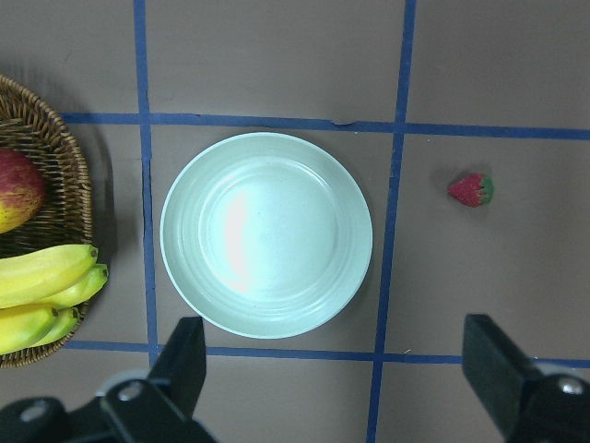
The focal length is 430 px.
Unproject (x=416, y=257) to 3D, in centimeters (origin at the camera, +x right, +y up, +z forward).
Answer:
(11.4, -3.7, 43.2)

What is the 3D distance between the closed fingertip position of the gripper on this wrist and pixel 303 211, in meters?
0.26

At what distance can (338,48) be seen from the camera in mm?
389

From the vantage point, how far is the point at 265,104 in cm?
40.0

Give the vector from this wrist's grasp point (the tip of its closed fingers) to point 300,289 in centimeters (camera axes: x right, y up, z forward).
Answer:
(-1.3, -3.0, 27.1)

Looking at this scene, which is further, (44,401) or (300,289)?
(300,289)

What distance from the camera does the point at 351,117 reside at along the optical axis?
40.2 centimetres

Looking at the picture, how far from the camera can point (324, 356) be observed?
0.46 m

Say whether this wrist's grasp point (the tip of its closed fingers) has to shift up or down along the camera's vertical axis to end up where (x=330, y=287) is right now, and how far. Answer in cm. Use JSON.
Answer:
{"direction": "down", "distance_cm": 2.8}

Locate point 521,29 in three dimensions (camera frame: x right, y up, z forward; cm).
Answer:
(19.6, 17.1, 38.4)

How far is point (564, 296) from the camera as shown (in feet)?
1.45

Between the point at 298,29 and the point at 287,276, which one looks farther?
the point at 287,276

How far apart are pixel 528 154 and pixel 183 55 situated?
13.16 inches

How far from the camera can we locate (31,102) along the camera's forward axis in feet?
1.21

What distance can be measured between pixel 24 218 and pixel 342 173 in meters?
0.28

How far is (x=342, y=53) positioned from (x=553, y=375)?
0.34 meters

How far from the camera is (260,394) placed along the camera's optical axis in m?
0.47

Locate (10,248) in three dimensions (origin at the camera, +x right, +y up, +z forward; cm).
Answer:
(-28.9, -2.8, 42.6)

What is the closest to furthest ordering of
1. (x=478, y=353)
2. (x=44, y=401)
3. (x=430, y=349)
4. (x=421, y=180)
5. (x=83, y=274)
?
(x=44, y=401) < (x=478, y=353) < (x=83, y=274) < (x=421, y=180) < (x=430, y=349)

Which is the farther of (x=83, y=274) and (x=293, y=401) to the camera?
(x=293, y=401)

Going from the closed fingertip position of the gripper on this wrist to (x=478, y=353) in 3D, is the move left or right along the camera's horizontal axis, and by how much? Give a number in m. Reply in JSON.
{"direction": "right", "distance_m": 0.042}

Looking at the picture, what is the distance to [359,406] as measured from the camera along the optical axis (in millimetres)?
470

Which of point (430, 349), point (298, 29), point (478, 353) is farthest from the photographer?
point (430, 349)

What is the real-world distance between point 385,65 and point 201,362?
33.2cm

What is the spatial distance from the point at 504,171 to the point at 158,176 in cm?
33.3

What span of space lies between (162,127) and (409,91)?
23.2cm

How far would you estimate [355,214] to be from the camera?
0.41 m
